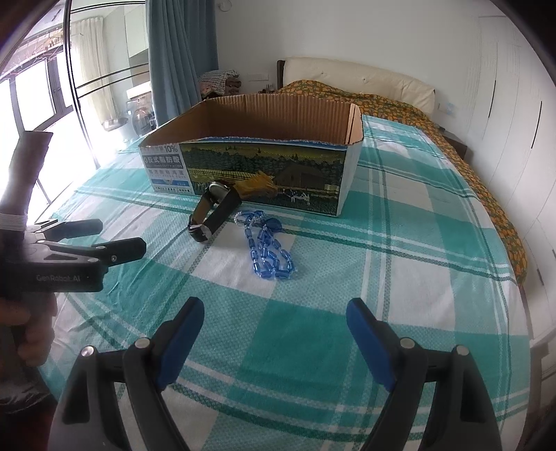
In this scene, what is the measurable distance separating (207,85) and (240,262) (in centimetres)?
237.6

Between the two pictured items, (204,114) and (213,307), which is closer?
(213,307)

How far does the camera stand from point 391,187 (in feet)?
0.89

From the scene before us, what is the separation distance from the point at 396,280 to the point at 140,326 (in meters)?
0.23

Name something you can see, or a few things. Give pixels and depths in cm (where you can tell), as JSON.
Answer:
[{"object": "bed", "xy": [400, 222], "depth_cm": 22.2}, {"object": "blue bead necklace", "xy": [268, 250]}]

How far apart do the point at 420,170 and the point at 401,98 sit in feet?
6.83

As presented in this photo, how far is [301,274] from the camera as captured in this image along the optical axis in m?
0.18

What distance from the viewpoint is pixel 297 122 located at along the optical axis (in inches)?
13.35

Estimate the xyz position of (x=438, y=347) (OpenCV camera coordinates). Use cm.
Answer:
(13.7, 9.0, 12.2)

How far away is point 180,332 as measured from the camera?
7.9 cm

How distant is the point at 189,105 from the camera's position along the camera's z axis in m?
1.53

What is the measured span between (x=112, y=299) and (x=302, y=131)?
381 mm

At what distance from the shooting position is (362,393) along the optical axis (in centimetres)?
11.0

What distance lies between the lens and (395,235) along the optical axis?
0.686 ft

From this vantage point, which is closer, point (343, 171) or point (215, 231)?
point (343, 171)

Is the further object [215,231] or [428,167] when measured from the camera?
[428,167]

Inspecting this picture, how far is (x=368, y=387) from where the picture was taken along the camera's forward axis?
11.3cm

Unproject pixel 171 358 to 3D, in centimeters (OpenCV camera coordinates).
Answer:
(-4.0, 4.7, 6.7)
